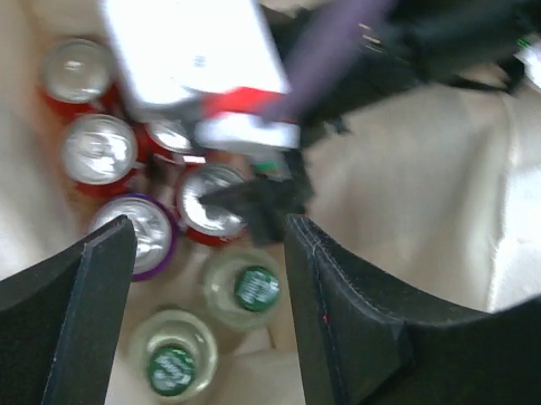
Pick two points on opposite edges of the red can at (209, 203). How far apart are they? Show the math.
Actual size ≈ 6.0 cm
Edges: (209, 164), (209, 246)
Size in the image = 246 - 164 = 82 px
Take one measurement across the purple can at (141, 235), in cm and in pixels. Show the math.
Actual size ≈ 6.1 cm
Edges: (110, 200), (167, 264)
Size in the image = √((167 - 110)² + (264 - 200)²) = 86 px
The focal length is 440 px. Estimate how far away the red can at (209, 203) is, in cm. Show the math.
Distance from the camera = focal length × actual size / size in the image = 440 × 6.0 / 82 = 32.2 cm
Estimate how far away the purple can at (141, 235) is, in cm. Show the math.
Distance from the camera = focal length × actual size / size in the image = 440 × 6.1 / 86 = 31.2 cm
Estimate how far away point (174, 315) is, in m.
0.299
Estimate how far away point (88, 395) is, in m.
0.098
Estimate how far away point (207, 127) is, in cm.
12.8
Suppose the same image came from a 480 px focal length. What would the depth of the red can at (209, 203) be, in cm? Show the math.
Distance from the camera = focal length × actual size / size in the image = 480 × 6.0 / 82 = 35.1 cm
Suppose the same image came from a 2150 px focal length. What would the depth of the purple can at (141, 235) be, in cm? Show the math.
Distance from the camera = focal length × actual size / size in the image = 2150 × 6.1 / 86 = 152.5 cm
